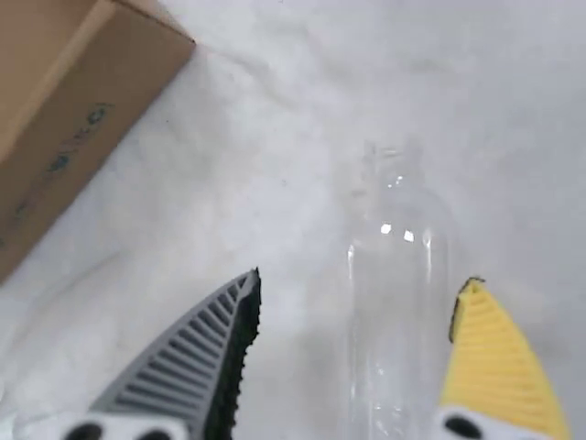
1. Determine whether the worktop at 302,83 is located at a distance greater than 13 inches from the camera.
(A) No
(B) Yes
A
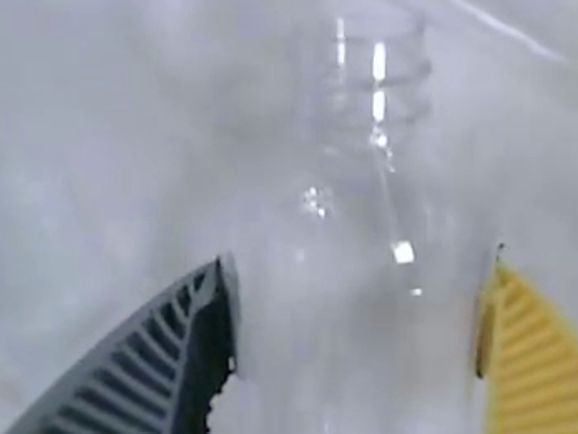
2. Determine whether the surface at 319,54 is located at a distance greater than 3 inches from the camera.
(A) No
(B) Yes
B
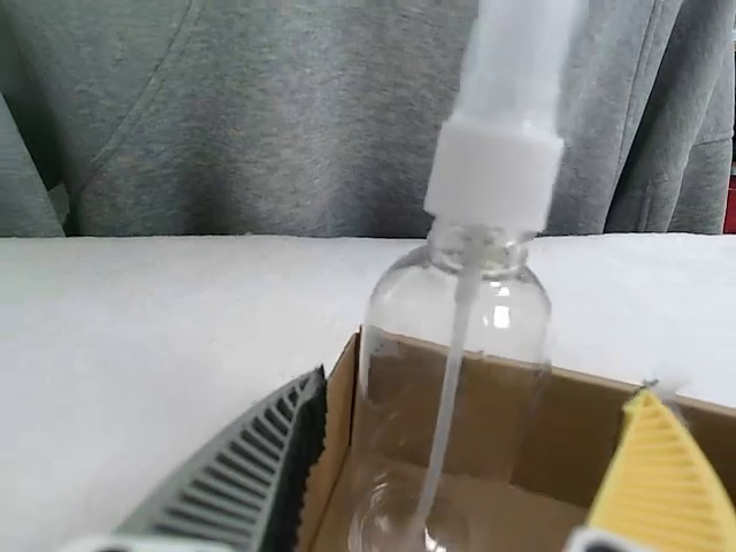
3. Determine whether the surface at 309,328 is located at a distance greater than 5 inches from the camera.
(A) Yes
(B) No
A
